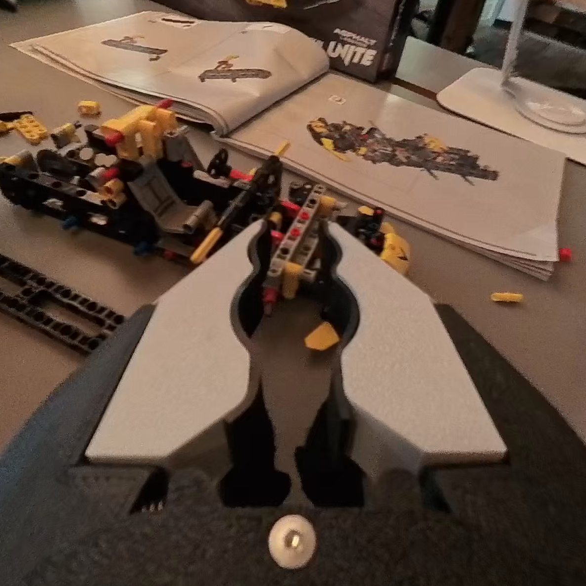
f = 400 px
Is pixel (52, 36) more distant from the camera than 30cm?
yes
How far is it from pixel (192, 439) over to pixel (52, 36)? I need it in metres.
~0.52m
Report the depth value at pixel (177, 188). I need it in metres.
~0.24m
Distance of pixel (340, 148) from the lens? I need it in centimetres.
~33cm
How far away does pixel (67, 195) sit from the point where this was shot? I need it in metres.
~0.22m
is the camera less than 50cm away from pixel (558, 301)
yes
